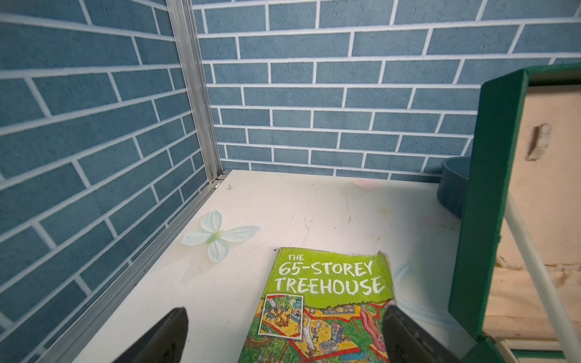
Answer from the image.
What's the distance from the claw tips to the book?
13cm.
